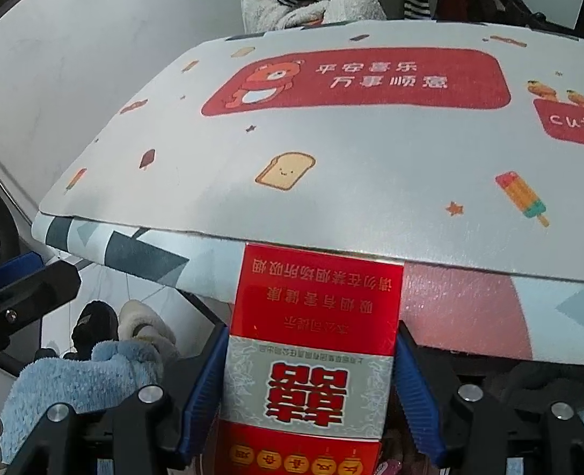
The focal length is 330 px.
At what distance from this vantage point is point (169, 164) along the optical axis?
347 millimetres

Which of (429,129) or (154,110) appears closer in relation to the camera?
(429,129)

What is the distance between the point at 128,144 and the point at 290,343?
44.2 centimetres

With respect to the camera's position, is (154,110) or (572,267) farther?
(154,110)

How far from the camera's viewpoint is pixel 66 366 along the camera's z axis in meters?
0.339

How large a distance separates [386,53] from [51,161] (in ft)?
4.124

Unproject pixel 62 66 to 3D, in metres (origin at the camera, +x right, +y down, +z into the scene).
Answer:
(-0.820, -0.609, 0.843)

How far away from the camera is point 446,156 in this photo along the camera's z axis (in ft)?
0.765

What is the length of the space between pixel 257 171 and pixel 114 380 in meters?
0.383

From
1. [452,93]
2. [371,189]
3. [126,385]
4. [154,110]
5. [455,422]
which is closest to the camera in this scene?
[455,422]

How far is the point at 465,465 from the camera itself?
0.049 meters

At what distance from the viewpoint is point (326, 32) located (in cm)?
52.2

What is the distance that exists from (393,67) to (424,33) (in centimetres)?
15.6

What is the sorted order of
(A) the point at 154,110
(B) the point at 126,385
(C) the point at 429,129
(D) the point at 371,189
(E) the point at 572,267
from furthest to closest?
(A) the point at 154,110 > (B) the point at 126,385 > (C) the point at 429,129 > (D) the point at 371,189 > (E) the point at 572,267

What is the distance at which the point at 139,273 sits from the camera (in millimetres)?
266

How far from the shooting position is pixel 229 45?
613 mm

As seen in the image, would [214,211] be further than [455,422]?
Yes

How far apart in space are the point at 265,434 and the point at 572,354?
0.545 feet

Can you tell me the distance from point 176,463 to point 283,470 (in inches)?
1.79

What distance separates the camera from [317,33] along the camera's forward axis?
0.526m

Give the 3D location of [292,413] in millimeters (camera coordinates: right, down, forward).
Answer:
(0, 56, 95)

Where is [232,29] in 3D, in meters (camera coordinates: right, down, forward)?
(-0.231, -0.768, 1.039)

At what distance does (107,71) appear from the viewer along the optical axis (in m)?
0.943
